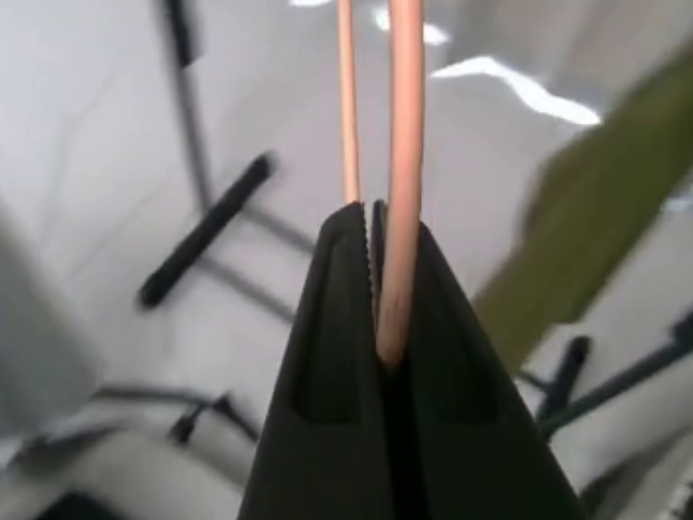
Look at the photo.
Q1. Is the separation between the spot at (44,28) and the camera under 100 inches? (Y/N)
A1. Y

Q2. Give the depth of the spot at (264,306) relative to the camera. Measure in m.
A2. Estimated at 1.188 meters.

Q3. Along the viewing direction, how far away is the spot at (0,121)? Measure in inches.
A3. Approximately 51.9 inches.

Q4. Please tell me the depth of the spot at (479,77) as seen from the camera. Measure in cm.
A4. The depth is 148.5 centimeters.

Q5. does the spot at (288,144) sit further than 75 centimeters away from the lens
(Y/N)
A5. Y

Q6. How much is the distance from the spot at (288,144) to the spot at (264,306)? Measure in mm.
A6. Roughly 380 millimeters.

